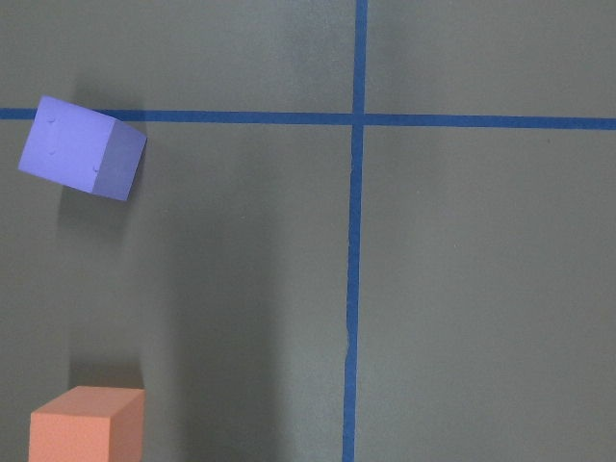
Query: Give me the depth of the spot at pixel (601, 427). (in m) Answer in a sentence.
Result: From where the picture was taken, the spot at pixel (601, 427) is about 0.376 meters away.
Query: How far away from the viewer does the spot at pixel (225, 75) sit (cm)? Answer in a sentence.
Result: From the lens, the spot at pixel (225, 75) is about 39.4 centimeters away.
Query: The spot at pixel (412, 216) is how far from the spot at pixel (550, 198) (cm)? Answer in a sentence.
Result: The spot at pixel (550, 198) and the spot at pixel (412, 216) sit about 11.9 centimeters from each other.
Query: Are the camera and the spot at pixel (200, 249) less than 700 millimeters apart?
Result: yes
